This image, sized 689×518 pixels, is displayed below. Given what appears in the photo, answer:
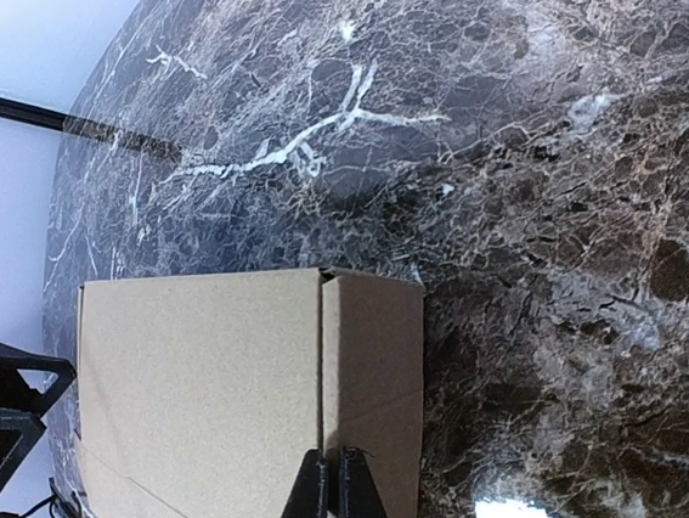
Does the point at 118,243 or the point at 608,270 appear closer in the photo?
the point at 608,270

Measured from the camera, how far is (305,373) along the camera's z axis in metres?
0.099

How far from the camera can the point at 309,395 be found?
9.8cm

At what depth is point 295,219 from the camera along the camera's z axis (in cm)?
18.6

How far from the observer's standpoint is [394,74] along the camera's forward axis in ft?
0.520

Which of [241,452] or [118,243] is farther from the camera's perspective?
[118,243]

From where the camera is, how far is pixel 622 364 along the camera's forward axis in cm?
9.6

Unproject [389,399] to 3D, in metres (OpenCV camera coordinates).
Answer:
(0.013, 0.040, 0.114)

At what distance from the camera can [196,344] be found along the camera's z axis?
0.416 ft

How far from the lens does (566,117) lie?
0.113 metres

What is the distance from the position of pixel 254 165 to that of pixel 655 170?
0.181 meters

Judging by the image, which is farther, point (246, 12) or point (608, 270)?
point (246, 12)

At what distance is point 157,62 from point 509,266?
37.0cm

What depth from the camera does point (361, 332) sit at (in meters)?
0.104

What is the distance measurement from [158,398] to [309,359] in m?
0.078

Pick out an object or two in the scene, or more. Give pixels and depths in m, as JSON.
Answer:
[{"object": "top panel", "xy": [199, 388], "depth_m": 0.124}]

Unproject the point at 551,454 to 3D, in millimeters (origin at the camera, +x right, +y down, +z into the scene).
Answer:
(62, 58, 105)

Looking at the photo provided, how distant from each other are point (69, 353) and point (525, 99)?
0.545 metres
